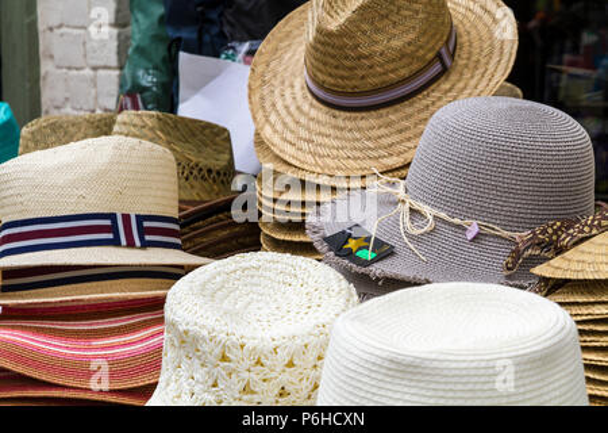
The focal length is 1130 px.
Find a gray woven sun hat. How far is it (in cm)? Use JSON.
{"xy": [472, 187], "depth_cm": 109.4}
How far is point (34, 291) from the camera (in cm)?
121.2
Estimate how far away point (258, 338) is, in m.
0.920
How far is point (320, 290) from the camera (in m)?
0.972
